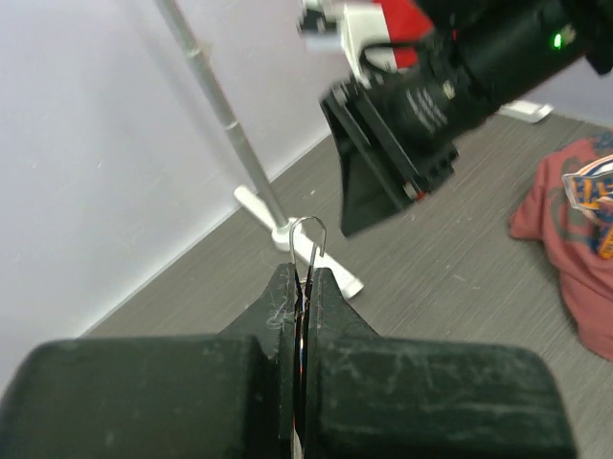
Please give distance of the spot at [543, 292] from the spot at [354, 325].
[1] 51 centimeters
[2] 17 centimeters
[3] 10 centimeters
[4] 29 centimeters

[1]

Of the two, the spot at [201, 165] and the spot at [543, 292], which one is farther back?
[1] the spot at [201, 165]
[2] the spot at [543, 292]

[1]

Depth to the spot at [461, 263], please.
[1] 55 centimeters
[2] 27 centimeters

[1]

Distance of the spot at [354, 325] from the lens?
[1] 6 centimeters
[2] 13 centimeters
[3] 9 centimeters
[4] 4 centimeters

[3]

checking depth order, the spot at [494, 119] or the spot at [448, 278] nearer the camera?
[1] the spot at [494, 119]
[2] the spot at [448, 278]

[2]

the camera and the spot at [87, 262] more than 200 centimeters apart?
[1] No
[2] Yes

[1]

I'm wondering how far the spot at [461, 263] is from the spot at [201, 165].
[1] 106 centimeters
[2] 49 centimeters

[2]

